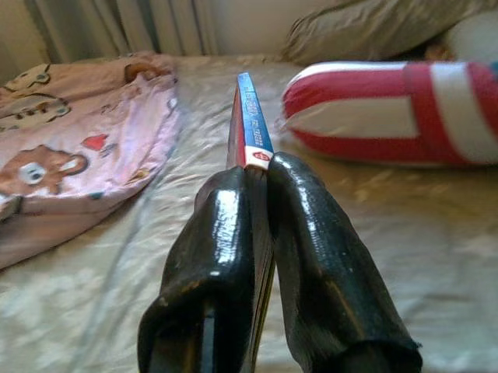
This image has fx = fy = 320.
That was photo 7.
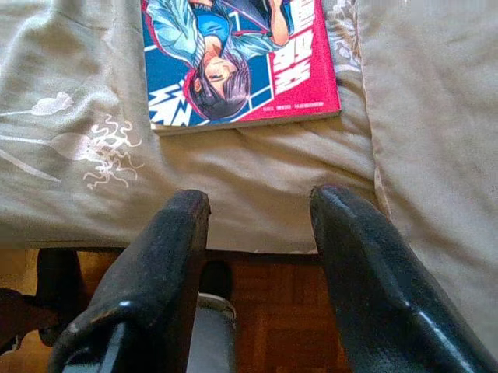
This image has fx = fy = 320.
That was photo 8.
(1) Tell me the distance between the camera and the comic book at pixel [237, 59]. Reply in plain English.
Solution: Roughly 0.252 m from the viewpoint.
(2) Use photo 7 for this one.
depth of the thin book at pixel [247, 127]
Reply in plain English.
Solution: It's 0.122 m away.
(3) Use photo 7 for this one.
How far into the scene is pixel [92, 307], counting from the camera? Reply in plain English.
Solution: It's 0.482 m away.
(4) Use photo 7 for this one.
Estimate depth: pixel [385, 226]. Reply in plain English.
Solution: It's roughly 0.575 m from the lens.
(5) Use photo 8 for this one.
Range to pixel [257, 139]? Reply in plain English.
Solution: The camera is 0.252 m from pixel [257, 139].
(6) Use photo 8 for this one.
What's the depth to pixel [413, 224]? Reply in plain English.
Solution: 0.204 m.
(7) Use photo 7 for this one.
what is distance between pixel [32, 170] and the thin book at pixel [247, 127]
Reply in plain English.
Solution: It's about 0.782 m.
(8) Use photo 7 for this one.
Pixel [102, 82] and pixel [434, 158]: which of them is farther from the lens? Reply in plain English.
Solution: Pixel [102, 82].
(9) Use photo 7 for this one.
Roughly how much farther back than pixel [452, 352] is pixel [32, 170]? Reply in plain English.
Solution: Looks like 0.322 m.
